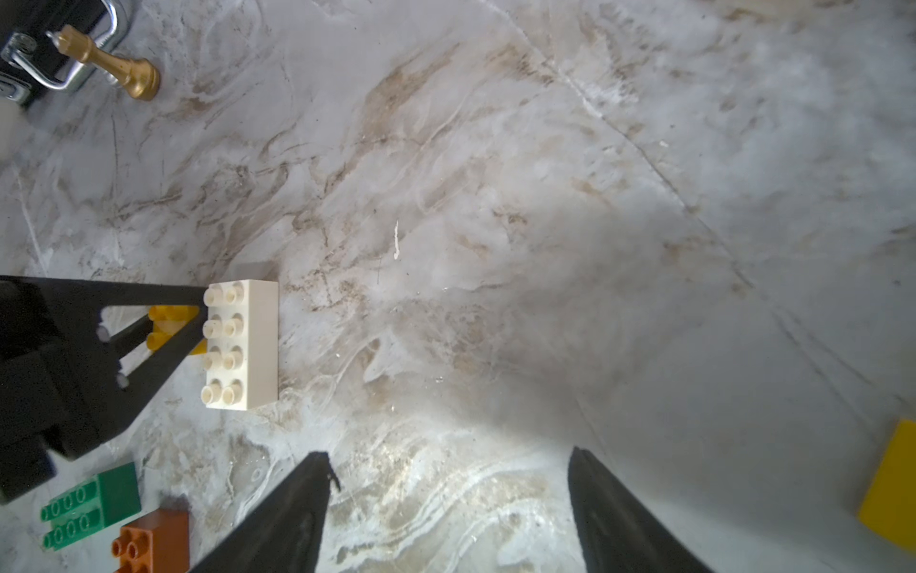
Query: Operator question: is the green brick seen at (95, 504) to the gripper's left in this view? Write 1 for yes and 0 for no.
Result: 1
Query: Operator question: is the orange-brown brick seen at (154, 543) to the gripper's left in this view? Write 1 for yes and 0 for no.
Result: 1
Query: Operator question: is the white oblong brick seen at (243, 344) to the gripper's left in this view? Write 1 for yes and 0 for no.
Result: 1
Query: From the fingertips, how far forward (along the gripper axis) is the green brick seen at (95, 504)? Answer in m.
Result: 0.062 m
Query: Distance the end effector must still advance to come level with the white oblong brick seen at (243, 344)? Answer in m.
Result: 0.074 m
